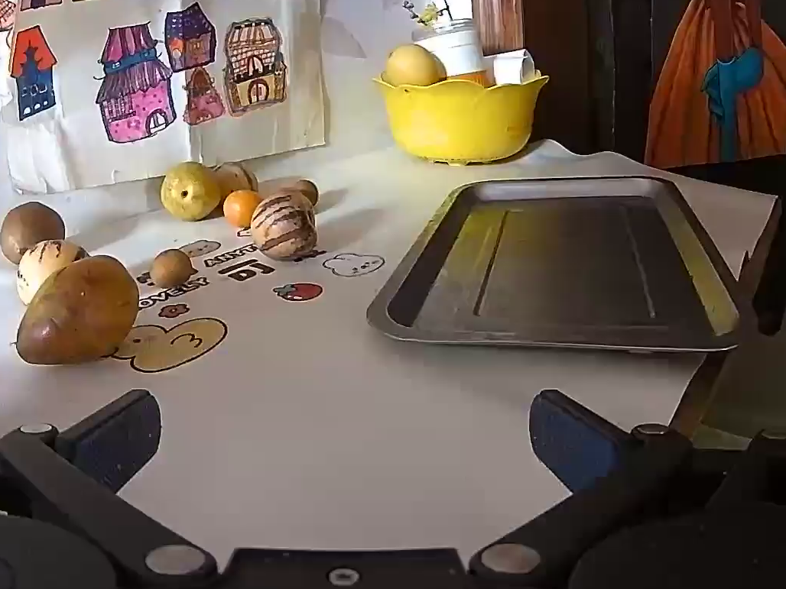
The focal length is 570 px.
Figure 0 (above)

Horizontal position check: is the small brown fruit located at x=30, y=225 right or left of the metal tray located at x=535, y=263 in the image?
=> left
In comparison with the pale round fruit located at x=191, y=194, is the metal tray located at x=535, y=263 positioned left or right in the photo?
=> right
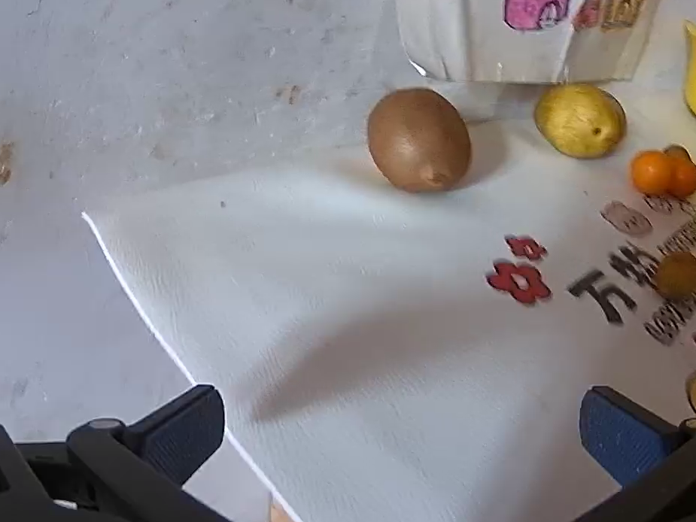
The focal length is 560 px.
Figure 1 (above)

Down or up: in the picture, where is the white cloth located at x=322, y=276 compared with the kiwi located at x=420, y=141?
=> down
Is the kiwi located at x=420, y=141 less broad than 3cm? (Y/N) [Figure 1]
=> N
